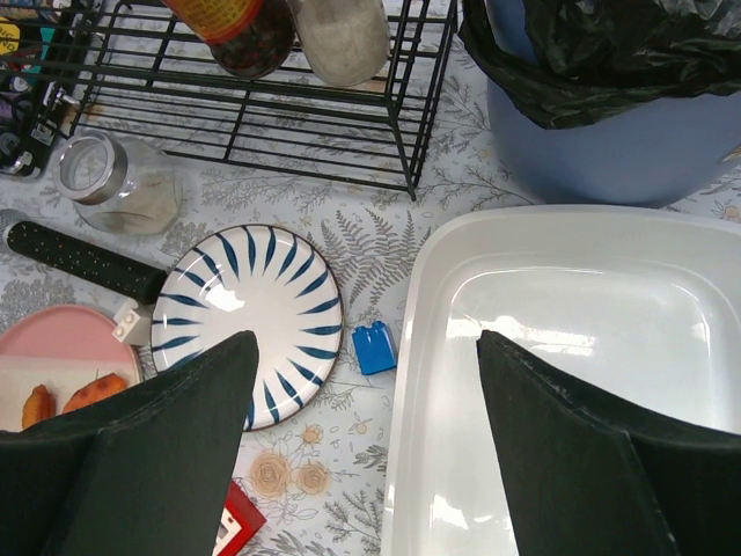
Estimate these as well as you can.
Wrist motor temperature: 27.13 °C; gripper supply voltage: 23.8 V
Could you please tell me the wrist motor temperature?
27.13 °C
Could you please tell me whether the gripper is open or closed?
It is open.
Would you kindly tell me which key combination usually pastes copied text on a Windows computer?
Ctrl+V
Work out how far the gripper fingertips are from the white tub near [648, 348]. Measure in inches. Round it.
about 13 inches
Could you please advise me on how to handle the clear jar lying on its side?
Grip it gently but securely, as it looks like glass and could roll or break.
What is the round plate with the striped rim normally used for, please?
Serving food.
